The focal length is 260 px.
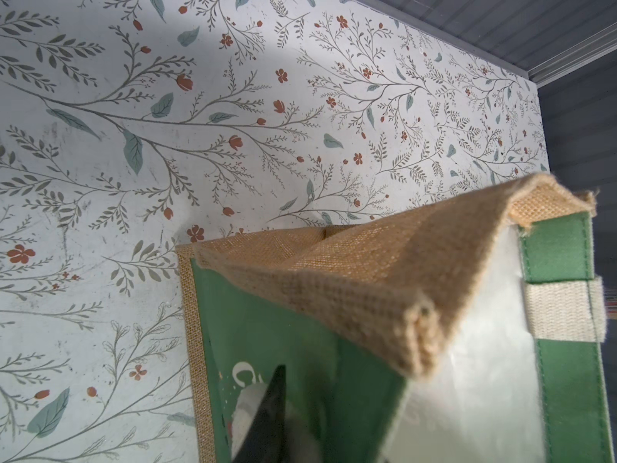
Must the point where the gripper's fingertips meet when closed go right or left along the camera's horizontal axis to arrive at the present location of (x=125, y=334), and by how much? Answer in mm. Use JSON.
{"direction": "left", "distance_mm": 163}

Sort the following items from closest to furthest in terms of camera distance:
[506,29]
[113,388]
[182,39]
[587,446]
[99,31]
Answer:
[587,446] → [113,388] → [99,31] → [182,39] → [506,29]

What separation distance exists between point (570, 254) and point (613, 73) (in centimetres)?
73.6

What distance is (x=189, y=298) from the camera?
0.252m

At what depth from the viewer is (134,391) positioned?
22.8 centimetres

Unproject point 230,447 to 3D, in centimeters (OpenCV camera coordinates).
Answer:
(-7.3, 18.7, 23.9)

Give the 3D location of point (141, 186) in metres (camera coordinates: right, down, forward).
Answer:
(-0.160, -0.040, 0.246)

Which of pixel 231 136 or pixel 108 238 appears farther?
pixel 231 136

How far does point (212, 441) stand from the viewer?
0.819 ft

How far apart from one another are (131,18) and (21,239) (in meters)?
0.218

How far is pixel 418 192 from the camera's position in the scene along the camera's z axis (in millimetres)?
417

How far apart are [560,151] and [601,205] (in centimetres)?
14.9

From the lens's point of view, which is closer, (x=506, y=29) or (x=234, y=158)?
(x=234, y=158)

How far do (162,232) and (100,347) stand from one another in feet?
0.338

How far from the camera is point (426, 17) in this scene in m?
0.484

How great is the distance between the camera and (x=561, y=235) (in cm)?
15.0

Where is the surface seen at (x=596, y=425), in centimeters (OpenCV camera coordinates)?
(17.5, 11.0, 15.8)

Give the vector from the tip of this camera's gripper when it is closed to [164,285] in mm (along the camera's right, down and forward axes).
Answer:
(-137, -2, 151)

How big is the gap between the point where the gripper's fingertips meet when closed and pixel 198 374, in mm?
203

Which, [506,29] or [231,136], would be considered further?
[506,29]

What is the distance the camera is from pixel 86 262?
22.2 centimetres

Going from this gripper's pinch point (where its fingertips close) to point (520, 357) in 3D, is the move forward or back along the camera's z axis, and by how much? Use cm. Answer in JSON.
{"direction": "forward", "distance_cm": 7.9}

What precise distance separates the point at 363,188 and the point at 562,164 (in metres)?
0.626

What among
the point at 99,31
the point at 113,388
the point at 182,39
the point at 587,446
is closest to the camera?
the point at 587,446

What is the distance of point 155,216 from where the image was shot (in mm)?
249

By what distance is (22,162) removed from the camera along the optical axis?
0.210m

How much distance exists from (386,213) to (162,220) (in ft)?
0.948
